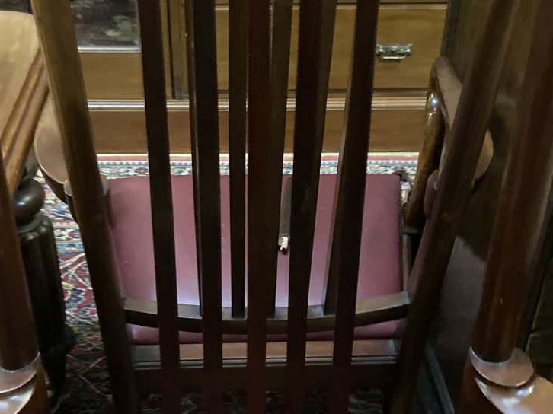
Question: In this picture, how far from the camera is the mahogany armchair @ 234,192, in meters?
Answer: 1.214 meters.

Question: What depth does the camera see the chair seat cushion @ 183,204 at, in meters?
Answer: 1.682 meters.

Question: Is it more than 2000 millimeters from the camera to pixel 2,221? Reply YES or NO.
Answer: NO.

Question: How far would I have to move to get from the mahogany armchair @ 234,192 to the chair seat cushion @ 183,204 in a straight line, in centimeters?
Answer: 47.6 centimeters.

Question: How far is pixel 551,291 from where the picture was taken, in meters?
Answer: 1.455 meters.

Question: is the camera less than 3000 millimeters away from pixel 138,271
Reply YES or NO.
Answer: YES.

